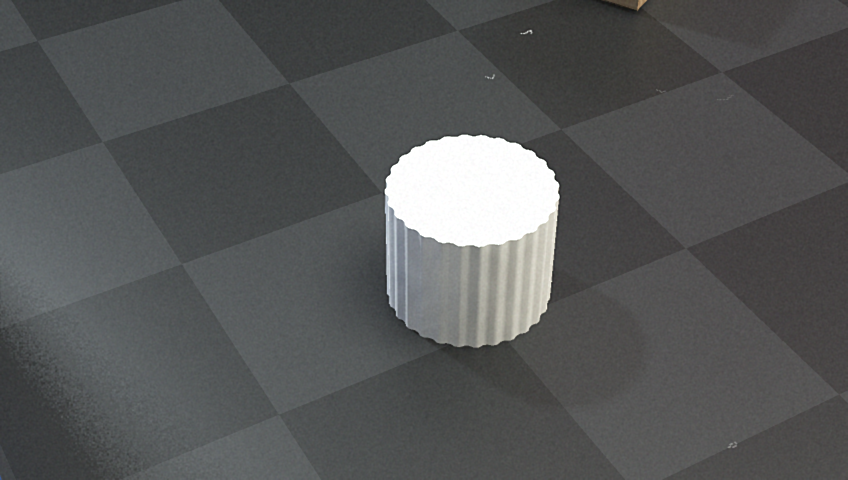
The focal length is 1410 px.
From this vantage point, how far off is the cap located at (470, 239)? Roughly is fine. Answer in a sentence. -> The z-distance from the camera to the cap located at (470, 239) is 26 centimeters.
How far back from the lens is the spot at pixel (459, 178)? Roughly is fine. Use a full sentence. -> The distance between the camera and the spot at pixel (459, 178) comes out to 28 centimeters.
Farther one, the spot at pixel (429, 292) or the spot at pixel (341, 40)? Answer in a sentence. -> Comparing the spot at pixel (429, 292) with the spot at pixel (341, 40), the object at greater depth is the spot at pixel (341, 40).
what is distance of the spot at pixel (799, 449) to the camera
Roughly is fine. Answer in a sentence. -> Seen from the camera, the spot at pixel (799, 449) lies at a depth of 26 centimeters.
